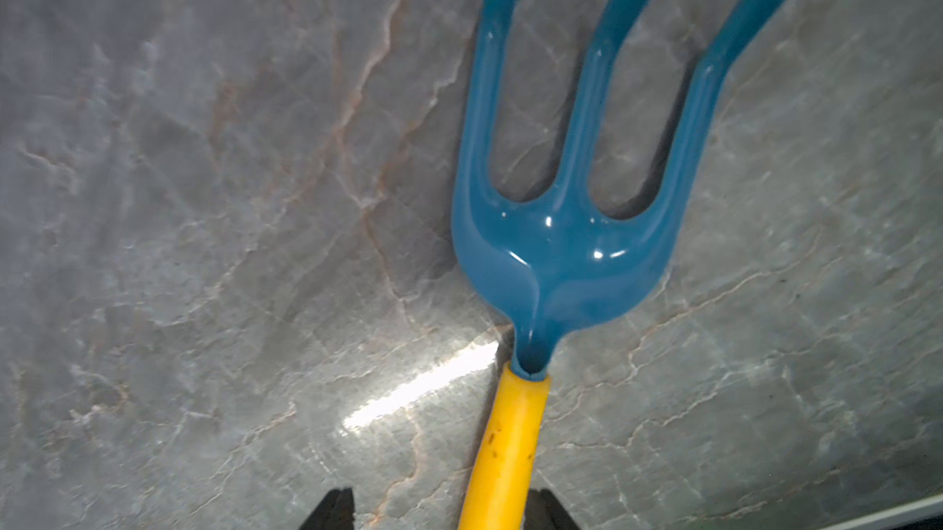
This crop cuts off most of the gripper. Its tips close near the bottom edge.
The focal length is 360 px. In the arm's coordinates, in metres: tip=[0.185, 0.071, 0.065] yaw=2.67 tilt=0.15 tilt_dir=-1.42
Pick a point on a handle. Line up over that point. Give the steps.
Handle: at (502, 485)
Going straight down, the gripper lands at: (449, 395)
Offset right in the image ≈ 0.021 m
Offset up in the image ≈ -0.020 m
Image right, in the arm's axes = (cos(yaw), sin(yaw)) = (cos(2.67), sin(2.67)) = (-0.891, 0.454)
Image up, in the arm's axes = (-sin(yaw), cos(yaw)) = (-0.454, -0.891)
Move = offset right · image right + offset up · image up = 0.021 · (-0.891, 0.454) + (-0.020) · (-0.454, -0.891) = (-0.010, 0.027) m
Target = tip + move = (0.185, 0.071) + (-0.010, 0.027) = (0.175, 0.098) m
Length of the move = √((-0.010)² + 0.027²) = 0.029 m
Lined up to begin with (within 0.02 m)? 0.029 ≥ 0.02, so no
